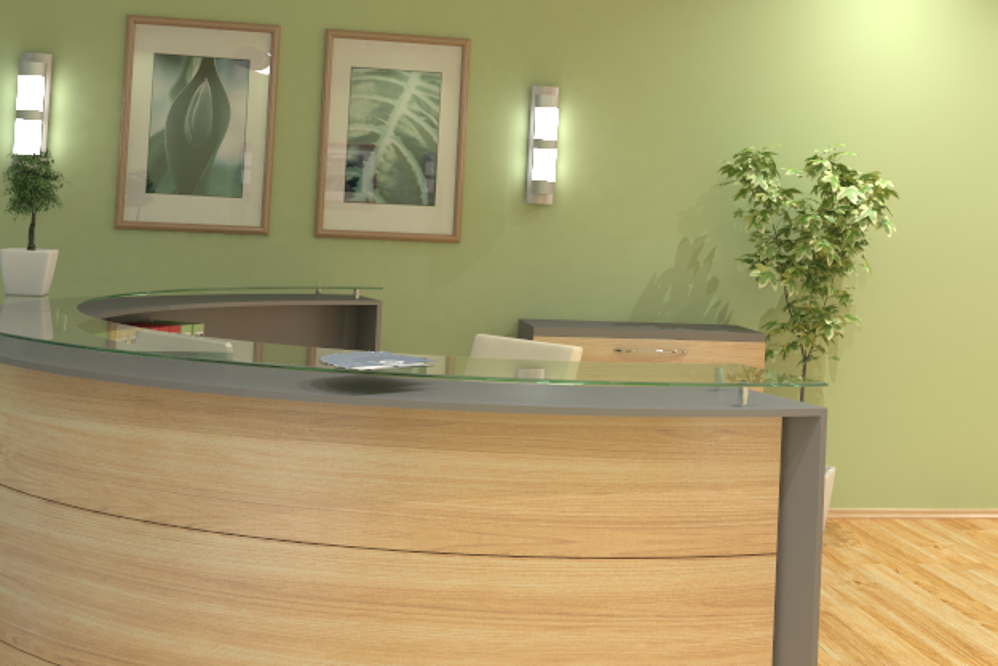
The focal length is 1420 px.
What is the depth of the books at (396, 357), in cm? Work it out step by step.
Opposite edges: (353, 355), (430, 358)
True span ≈ 18.6 cm
Span in the image = √((430 - 353)² + (358 - 355)²) = 77 px
Distance from the camera = focal length × true span / span in the image = 1420 × 18.6 / 77 = 343.0 cm
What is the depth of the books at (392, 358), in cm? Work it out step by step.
Opposite edges: (350, 358), (428, 358)
True span ≈ 18.8 cm
Span in the image = 428 - 350 = 78 px
Distance from the camera = focal length × true span / span in the image = 1420 × 18.8 / 78 = 342.3 cm
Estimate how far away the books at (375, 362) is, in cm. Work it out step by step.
Opposite edges: (319, 360), (430, 360)
True span ≈ 25.6 cm
Span in the image = 430 - 319 = 111 px
Distance from the camera = focal length × true span / span in the image = 1420 × 25.6 / 111 = 327.5 cm
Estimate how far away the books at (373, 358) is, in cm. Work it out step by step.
Opposite edges: (330, 358), (428, 358)
True span ≈ 23.4 cm
Span in the image = 428 - 330 = 98 px
Distance from the camera = focal length × true span / span in the image = 1420 × 23.4 / 98 = 339.1 cm
